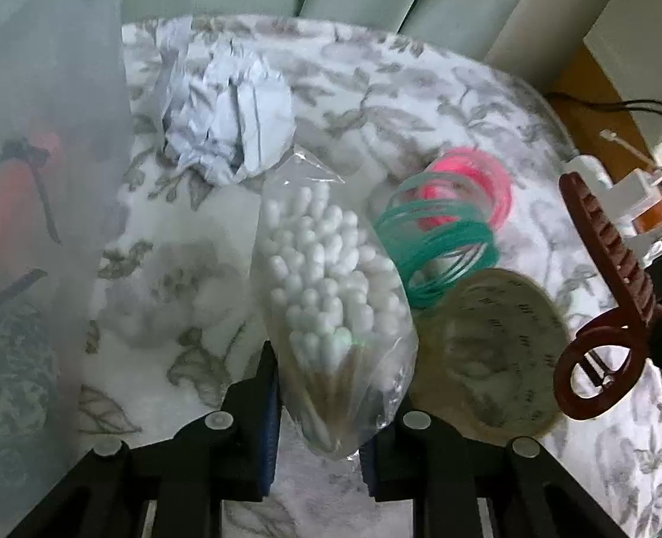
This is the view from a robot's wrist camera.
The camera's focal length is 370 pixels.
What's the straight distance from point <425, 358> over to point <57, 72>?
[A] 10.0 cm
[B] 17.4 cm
[B]
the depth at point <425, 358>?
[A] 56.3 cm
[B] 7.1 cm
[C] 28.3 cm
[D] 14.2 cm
[D]
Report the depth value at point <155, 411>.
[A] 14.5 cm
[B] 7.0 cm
[A]
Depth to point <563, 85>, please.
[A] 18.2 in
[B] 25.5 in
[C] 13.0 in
[C]
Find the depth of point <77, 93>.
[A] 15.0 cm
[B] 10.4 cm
[B]
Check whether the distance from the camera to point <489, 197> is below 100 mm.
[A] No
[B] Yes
[A]
